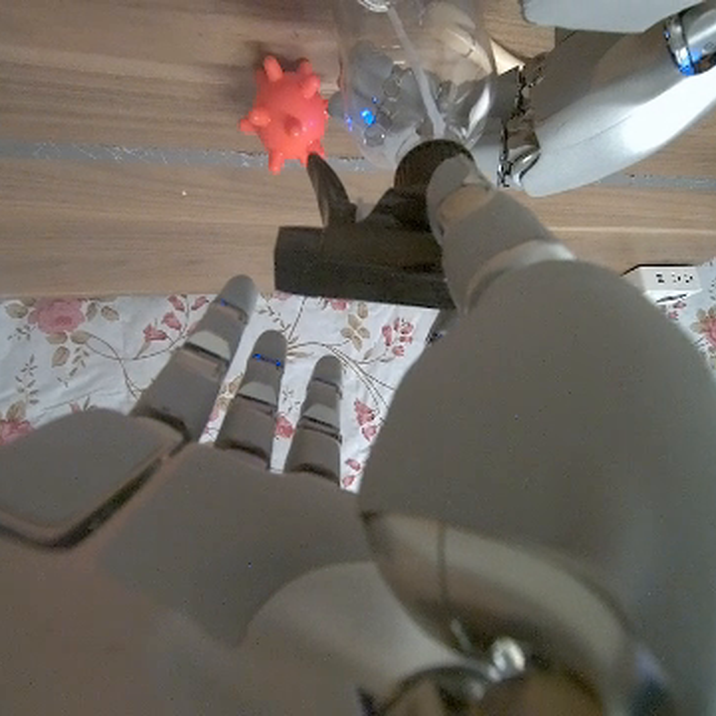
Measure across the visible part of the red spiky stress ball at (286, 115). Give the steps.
Real size ≈ 5.3 cm
Endpoints: (249, 111), (328, 120)
Apparent size = √((328 - 249)² + (120 - 111)²) = 80 px
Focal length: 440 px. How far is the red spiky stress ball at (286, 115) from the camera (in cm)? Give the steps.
Distance from the camera = focal length × real size / apparent size = 440 × 5.3 / 80 = 29.1 cm
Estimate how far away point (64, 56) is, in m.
0.277
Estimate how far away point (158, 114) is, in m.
0.327
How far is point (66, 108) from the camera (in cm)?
31.0
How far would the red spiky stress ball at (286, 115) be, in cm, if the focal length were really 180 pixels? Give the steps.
Distance from the camera = focal length × real size / apparent size = 180 × 5.3 / 80 = 11.9 cm
